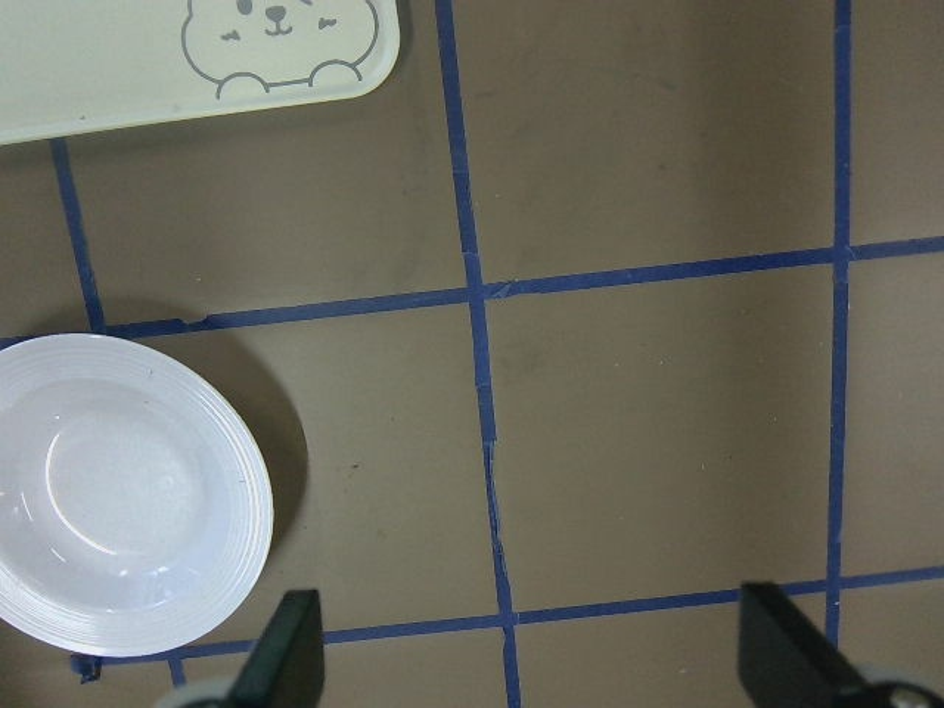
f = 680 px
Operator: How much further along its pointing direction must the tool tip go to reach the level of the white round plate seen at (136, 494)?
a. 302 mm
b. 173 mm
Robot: a.
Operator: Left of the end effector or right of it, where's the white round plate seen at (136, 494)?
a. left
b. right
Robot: a.
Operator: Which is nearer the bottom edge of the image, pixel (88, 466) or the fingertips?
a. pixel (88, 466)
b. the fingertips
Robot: b.
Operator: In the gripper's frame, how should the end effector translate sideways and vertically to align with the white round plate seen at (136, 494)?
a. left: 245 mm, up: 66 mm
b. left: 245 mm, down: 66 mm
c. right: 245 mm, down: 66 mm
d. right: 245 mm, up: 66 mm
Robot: b.
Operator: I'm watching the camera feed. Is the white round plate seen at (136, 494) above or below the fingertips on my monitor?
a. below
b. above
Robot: b.
